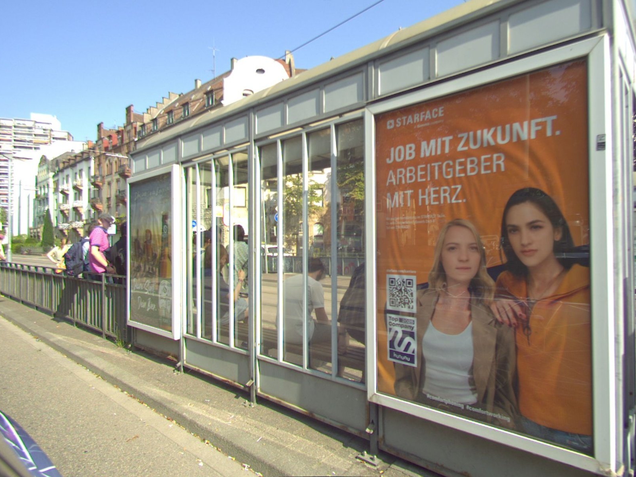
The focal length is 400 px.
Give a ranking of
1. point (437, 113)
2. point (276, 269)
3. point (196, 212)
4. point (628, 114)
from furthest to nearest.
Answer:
point (196, 212) → point (276, 269) → point (437, 113) → point (628, 114)

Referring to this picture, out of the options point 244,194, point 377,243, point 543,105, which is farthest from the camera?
point 244,194

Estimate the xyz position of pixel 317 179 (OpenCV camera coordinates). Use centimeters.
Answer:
(0, -43, 301)

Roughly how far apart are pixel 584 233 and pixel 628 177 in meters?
0.27

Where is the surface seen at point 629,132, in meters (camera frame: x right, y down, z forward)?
(1.30, -0.43, 1.61)

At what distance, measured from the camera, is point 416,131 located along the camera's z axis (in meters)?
2.33

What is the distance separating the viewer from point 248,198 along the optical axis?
11.4ft

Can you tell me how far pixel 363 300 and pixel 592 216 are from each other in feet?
30.1

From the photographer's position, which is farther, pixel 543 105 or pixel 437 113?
pixel 437 113

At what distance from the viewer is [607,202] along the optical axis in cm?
167

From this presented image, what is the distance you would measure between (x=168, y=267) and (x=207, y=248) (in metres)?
0.53

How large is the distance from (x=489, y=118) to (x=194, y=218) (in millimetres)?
3008

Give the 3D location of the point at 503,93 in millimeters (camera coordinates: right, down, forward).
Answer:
(930, -705, 1959)

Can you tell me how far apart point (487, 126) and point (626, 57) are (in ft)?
1.99

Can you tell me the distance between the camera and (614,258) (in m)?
1.62

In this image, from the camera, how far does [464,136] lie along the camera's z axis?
6.93ft

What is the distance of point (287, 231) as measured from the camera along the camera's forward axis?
3.23 metres

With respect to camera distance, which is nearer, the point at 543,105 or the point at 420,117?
the point at 543,105

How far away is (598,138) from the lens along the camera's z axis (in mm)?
1703

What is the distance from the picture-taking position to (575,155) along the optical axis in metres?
1.76

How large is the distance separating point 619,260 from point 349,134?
1755mm

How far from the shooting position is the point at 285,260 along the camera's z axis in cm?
325
